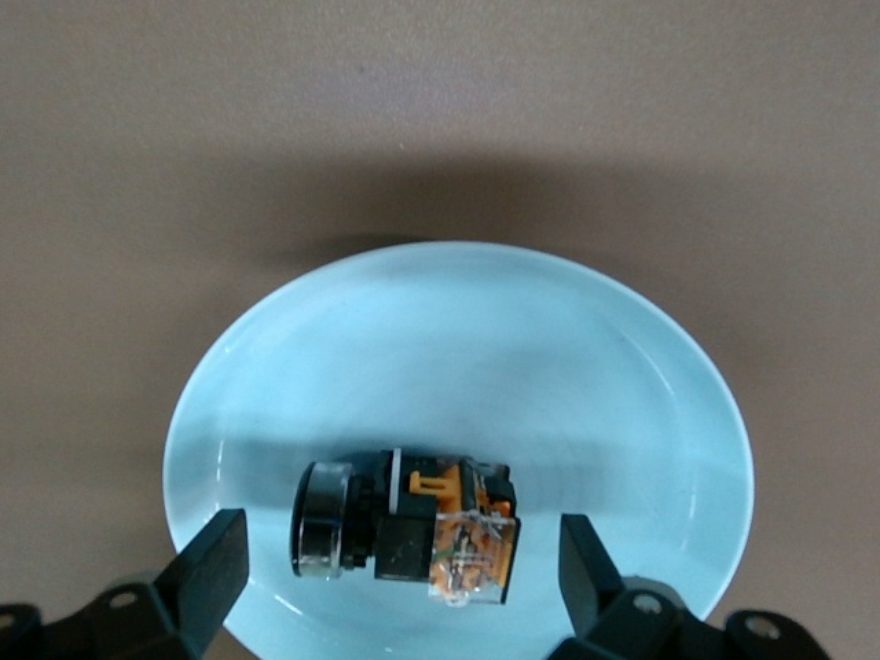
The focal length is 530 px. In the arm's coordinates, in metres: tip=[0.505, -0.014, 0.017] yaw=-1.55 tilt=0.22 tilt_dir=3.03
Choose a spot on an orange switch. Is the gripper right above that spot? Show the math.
Orange switch: at (406, 532)
Where the gripper would land: (408, 525)
Offset right in the picture ≈ 0.000 m
Offset up in the picture ≈ 0.004 m
Picture right, in the arm's axes = (cos(yaw), sin(yaw)) = (cos(-1.55), sin(-1.55)) = (0.021, -1.000)
Picture up, in the arm's axes = (-sin(yaw), cos(yaw)) = (1.000, 0.021)
Move = offset right × picture right + offset up × picture up = 0.000 × (0.021, -1.000) + 0.004 × (1.000, 0.021) = (0.004, 0.000) m
Target = tip + move = (0.505, -0.014) + (0.004, 0.000) = (0.509, -0.014) m
Length of the move = √(0.004² + 0.000²) = 0.004 m
Lined up (within 0.02 m)? 0.004 < 0.02, so yes
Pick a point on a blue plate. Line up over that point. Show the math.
Blue plate: at (576, 356)
Where the gripper would land: (408, 525)
Offset right in the picture ≈ 0.051 m
Offset up in the picture ≈ 0.050 m
Picture right, in the arm's axes = (cos(yaw), sin(yaw)) = (cos(-1.55), sin(-1.55)) = (0.021, -1.000)
Picture up, in the arm's axes = (-sin(yaw), cos(yaw)) = (1.000, 0.021)
Move = offset right × picture right + offset up × picture up = 0.051 × (0.021, -1.000) + 0.050 × (1.000, 0.021) = (0.051, -0.050) m
Target = tip + move = (0.505, -0.014) + (0.051, -0.050) = (0.556, -0.064) m
Length of the move = √(0.051² + (-0.050)²) = 0.071 m
Already lined up (within 0.02 m)? 0.071 ≥ 0.02, so no
